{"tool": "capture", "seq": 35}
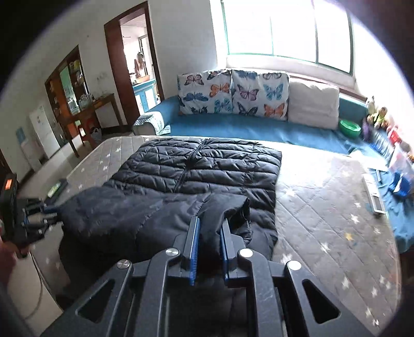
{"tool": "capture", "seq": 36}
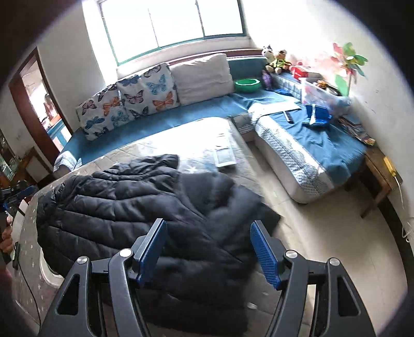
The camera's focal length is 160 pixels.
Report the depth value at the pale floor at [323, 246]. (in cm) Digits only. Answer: 54.3
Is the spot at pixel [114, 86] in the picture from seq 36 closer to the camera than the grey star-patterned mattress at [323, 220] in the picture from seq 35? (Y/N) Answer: N.
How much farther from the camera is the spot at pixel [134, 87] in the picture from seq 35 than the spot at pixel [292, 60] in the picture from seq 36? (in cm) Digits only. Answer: 95.6
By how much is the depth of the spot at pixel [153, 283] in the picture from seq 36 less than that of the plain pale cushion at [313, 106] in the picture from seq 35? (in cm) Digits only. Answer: 89.4
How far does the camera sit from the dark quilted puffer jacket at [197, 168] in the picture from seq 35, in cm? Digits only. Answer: 36.3
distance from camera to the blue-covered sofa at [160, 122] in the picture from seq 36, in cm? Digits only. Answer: 113.5
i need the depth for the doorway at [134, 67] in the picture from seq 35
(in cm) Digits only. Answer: 219.2
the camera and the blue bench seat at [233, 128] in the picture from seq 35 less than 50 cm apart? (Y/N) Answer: N.
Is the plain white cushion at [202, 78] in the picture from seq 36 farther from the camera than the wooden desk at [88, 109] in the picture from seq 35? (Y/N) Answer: N.
